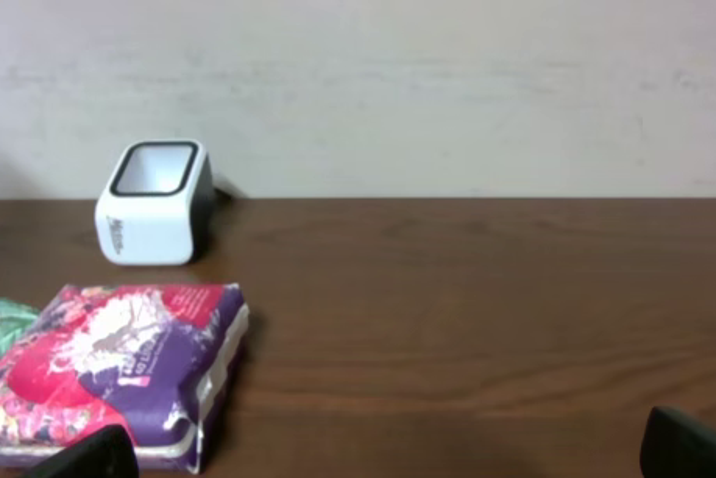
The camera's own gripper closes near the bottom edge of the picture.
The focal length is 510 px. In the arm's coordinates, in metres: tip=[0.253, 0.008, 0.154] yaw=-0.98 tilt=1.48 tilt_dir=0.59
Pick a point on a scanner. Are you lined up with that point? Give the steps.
Scanner: pixel (156, 199)
Going straight down, the gripper lands: below the picture
Gap right in the picture ≈ -0.198 m
Gap up in the picture ≈ 0.362 m
Picture right, in the arm's axes = (cos(yaw), sin(yaw)) = (cos(-0.98), sin(-0.98)) = (0.557, -0.830)
Picture up, in the arm's axes = (-sin(yaw), cos(yaw)) = (0.830, 0.557)
Move = gap right × picture right + gap up × picture up = -0.198 × (0.557, -0.830) + 0.362 × (0.830, 0.557) = (0.190, 0.366) m
New position = tip + move = (0.253, 0.008) + (0.190, 0.366) = (0.443, 0.374) m
Length of the move = √(0.190² + 0.366²) = 0.412 m
Lined up (within 0.02 m)? 0.412 ≥ 0.02, so no
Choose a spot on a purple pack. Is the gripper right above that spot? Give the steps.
Purple pack: pixel (116, 367)
Going straight down, the gripper lands: below the picture
Gap right in the picture ≈ -0.140 m
Gap up in the picture ≈ 0.146 m
Picture right, in the arm's axes = (cos(yaw), sin(yaw)) = (cos(-0.98), sin(-0.98)) = (0.557, -0.830)
Picture up, in the arm's axes = (-sin(yaw), cos(yaw)) = (0.830, 0.557)
Move = gap right × picture right + gap up × picture up = -0.140 × (0.557, -0.830) + 0.146 × (0.830, 0.557) = (0.043, 0.198) m
New position = tip + move = (0.253, 0.008) + (0.043, 0.198) = (0.296, 0.206) m
Length of the move = √(0.043² + 0.198²) = 0.203 m
Lined up (within 0.02 m)? 0.203 ≥ 0.02, so no
